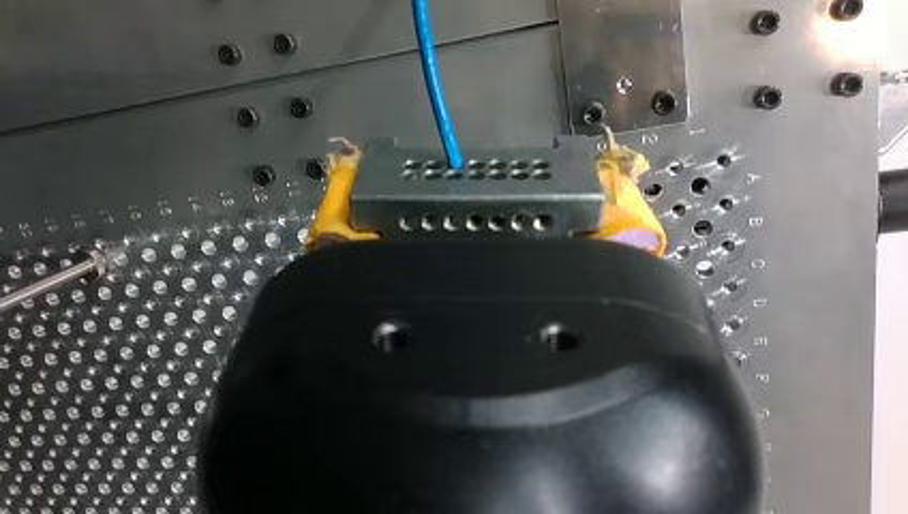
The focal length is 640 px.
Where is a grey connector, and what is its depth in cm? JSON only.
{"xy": [478, 210], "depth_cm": 12.0}
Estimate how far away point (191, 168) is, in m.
0.35
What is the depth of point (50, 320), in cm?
41.0
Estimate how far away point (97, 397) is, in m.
0.42
